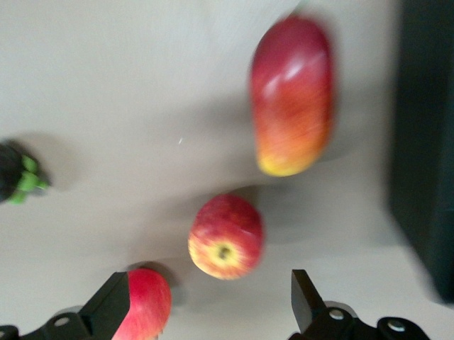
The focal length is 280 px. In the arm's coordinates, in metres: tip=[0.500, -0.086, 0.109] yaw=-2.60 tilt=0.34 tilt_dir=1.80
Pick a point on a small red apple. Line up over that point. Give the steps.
Small red apple: pixel (225, 235)
Where the gripper would land: (225, 214)
Gap right in the image ≈ 0.002 m
Gap up in the image ≈ -0.013 m
Image right, in the arm's axes = (cos(yaw), sin(yaw)) = (cos(-2.60), sin(-2.60)) = (-0.857, -0.516)
Image up, in the arm's axes = (-sin(yaw), cos(yaw)) = (0.516, -0.857)
Move = gap right × image right + gap up × image up = 0.002 × (-0.857, -0.516) + (-0.013) × (0.516, -0.857) = (-0.008, 0.010) m
New position = tip + move = (0.500, -0.086) + (-0.008, 0.010) = (0.492, -0.076) m
Length of the move = √((-0.008)² + 0.010²) = 0.013 m
Lined up to begin with (within 0.02 m)? 0.013 < 0.02, so yes
